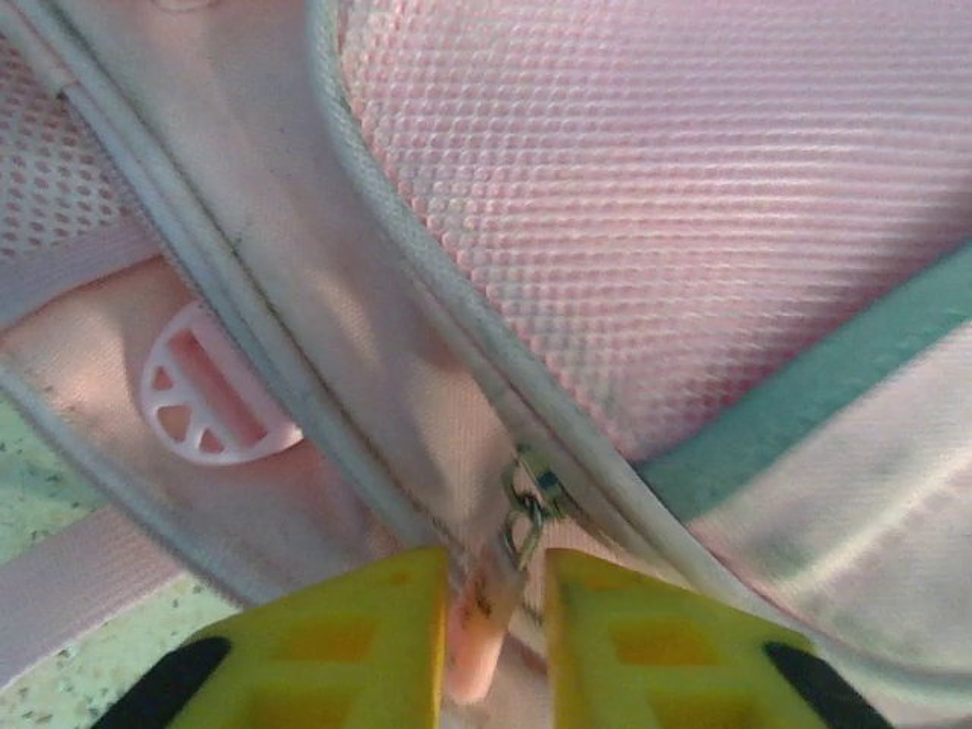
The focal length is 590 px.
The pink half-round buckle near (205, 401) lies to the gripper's left.
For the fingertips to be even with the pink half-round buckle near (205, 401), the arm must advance 1.9 centimetres.
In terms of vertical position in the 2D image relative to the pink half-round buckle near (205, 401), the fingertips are further down.
